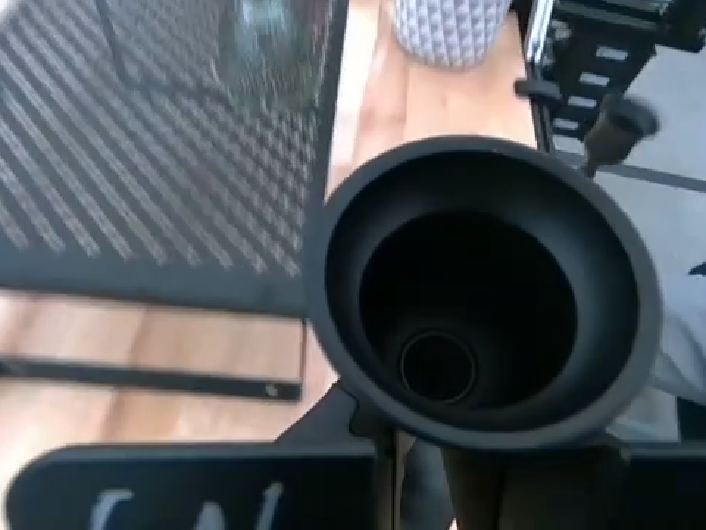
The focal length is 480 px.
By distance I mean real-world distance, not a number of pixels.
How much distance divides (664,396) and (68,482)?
936 millimetres

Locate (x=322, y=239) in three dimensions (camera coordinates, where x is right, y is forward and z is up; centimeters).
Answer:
(-0.4, 6.7, 0.4)

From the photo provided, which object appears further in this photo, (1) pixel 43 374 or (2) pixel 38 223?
(1) pixel 43 374

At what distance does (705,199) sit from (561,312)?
2217 mm

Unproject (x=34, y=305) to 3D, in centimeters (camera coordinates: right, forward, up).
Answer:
(-22.7, 34.8, -2.9)

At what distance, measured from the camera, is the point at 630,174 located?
1.821m

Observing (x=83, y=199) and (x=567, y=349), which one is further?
(x=83, y=199)

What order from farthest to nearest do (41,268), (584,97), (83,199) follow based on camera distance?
(584,97)
(83,199)
(41,268)

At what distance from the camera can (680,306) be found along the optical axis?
0.688m

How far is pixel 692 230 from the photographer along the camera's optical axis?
1.705 metres

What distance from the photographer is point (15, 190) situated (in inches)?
9.34

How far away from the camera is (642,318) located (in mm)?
63

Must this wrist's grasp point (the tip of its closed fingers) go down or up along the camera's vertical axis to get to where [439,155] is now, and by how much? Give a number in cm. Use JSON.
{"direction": "up", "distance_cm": 3.7}

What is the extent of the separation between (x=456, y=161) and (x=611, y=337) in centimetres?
3.6

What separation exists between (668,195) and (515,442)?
213.8cm

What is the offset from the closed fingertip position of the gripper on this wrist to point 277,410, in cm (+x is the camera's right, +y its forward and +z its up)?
(-6.8, 22.3, -8.0)

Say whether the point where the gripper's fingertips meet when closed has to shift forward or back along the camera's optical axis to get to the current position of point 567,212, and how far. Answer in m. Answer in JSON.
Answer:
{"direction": "back", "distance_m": 0.034}

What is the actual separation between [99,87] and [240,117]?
82mm

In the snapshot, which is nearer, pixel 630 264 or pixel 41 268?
pixel 630 264

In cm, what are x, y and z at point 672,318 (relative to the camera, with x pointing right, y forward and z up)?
(47.7, 68.1, -8.0)

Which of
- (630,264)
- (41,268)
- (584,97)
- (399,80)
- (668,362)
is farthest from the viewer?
(584,97)

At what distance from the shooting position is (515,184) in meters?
0.077

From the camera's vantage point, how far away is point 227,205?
0.251 meters

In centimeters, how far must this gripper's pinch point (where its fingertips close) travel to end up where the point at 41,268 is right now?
18.9

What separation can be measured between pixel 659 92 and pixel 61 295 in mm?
2638

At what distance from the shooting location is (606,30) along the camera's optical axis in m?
0.677

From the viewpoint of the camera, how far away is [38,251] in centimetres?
22.2
